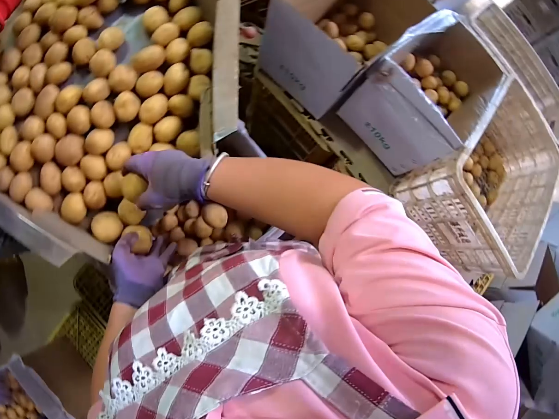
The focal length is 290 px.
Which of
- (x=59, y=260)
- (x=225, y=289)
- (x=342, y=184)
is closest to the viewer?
(x=225, y=289)

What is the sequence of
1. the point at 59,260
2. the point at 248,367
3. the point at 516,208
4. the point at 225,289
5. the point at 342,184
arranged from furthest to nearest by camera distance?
the point at 516,208 > the point at 59,260 > the point at 342,184 > the point at 225,289 > the point at 248,367

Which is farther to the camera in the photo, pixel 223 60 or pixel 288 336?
pixel 223 60

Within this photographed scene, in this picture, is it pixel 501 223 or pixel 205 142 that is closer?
pixel 205 142

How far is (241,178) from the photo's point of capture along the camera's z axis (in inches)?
12.49

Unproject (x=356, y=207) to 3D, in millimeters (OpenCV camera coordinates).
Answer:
(73, -2, 264)

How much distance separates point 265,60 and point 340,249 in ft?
2.036

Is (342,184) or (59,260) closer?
(342,184)

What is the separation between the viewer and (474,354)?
125 mm

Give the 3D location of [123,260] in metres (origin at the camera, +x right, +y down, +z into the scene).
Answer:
(-0.231, 0.074, 0.374)

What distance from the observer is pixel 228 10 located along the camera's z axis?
0.377 meters

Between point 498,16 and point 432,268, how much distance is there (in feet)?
4.087

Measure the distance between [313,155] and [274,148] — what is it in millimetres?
266

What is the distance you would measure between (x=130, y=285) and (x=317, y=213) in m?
0.276

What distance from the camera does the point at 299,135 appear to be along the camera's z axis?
0.834 metres

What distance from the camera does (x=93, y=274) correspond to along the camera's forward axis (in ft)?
2.885

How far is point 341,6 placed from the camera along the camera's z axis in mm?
716

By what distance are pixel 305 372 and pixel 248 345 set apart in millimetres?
47

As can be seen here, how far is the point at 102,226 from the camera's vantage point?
0.409m

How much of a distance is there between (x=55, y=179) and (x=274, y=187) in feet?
1.260

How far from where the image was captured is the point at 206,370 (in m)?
0.177

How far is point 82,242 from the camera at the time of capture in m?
0.362

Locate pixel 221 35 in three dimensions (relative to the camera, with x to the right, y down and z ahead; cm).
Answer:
(-9.5, -27.4, 38.4)
